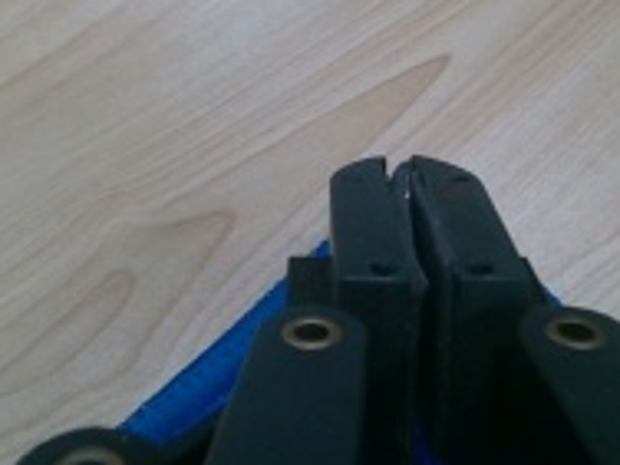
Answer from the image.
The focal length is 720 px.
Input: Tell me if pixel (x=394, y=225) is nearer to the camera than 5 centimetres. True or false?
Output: false
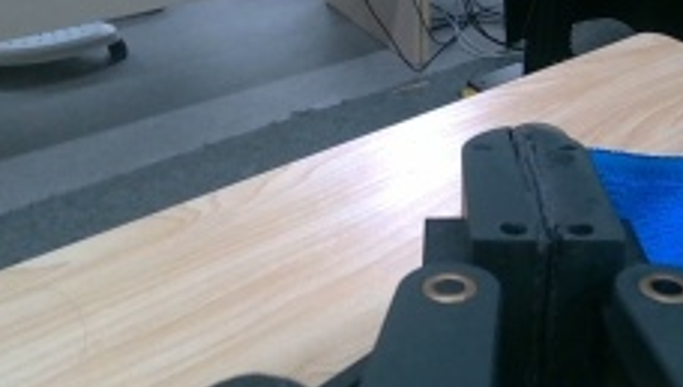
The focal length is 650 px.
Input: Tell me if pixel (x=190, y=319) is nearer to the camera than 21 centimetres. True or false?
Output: false
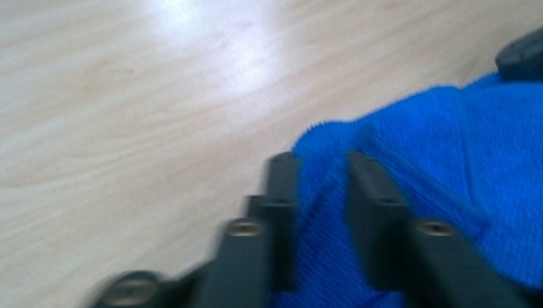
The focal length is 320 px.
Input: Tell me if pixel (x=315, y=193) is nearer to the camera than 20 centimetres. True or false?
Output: true
